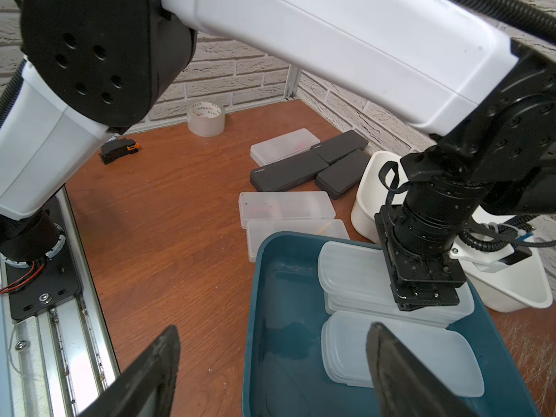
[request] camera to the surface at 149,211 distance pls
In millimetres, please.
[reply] It's 430 millimetres away.
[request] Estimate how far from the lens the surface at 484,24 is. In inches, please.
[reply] That's 4.5 inches.
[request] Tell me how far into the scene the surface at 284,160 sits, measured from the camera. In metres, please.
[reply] Roughly 0.562 metres from the viewpoint.
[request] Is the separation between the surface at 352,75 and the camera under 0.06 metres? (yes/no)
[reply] No
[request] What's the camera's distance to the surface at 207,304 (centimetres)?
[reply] 35.1 centimetres or so.
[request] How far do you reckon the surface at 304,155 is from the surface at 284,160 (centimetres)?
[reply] My estimate is 6.1 centimetres.
